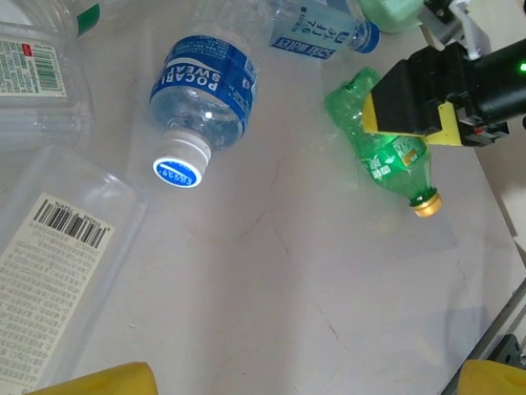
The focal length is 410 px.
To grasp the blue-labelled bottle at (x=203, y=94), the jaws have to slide left.
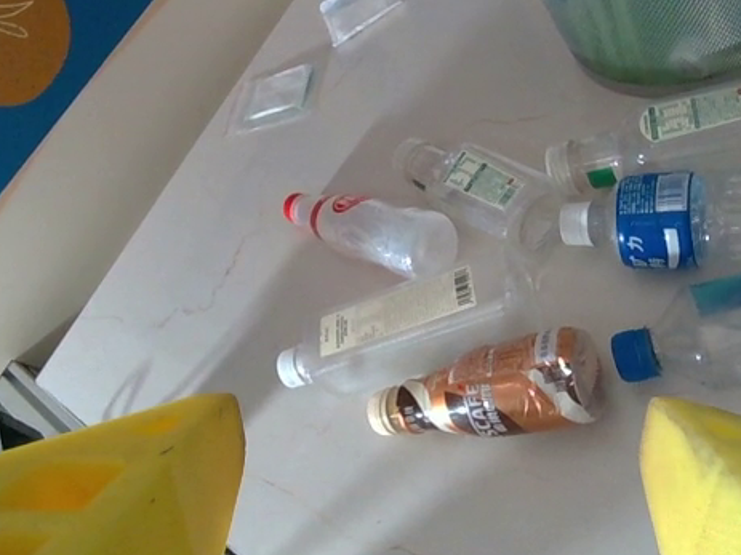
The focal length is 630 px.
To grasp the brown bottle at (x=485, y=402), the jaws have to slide right.
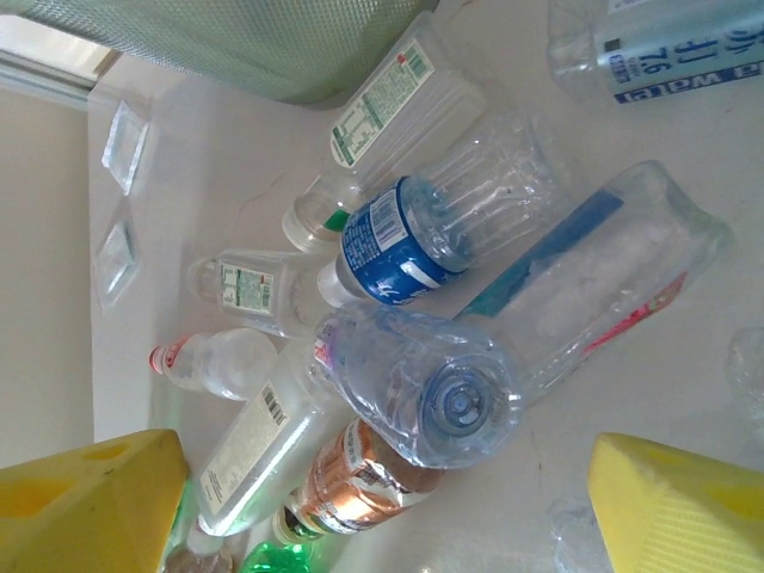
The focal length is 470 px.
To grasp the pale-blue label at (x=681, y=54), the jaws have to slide right.
